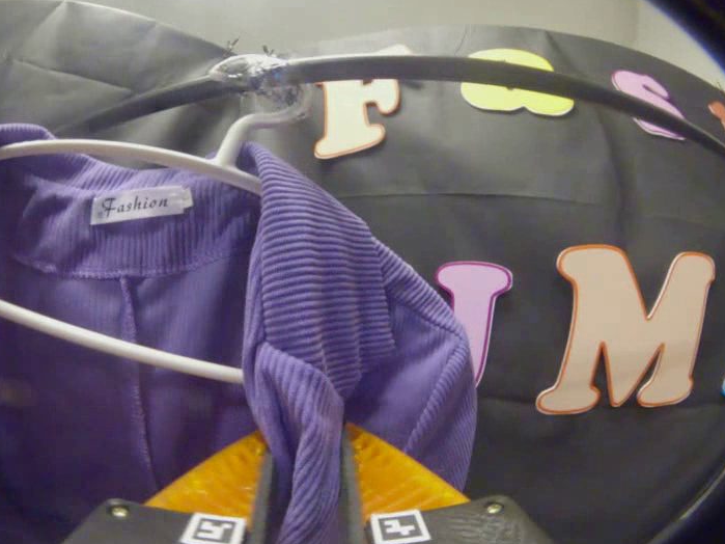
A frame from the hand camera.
Please tell me the depth of the spot at 313,251 as seen from the camera.
A. 0.059 m
B. 0.129 m
C. 0.281 m
D. 0.027 m
B

Work out how far the purple shirt at 305,311 is from the camera's viewpoint.
A. 0.122 m
B. 0.215 m
A

Which lies at the greater depth: the spot at 453,226 or the spot at 76,357?
A. the spot at 453,226
B. the spot at 76,357
A

The spot at 82,276 — depth?
A. 0.118 m
B. 0.442 m
C. 0.285 m
D. 0.183 m
A

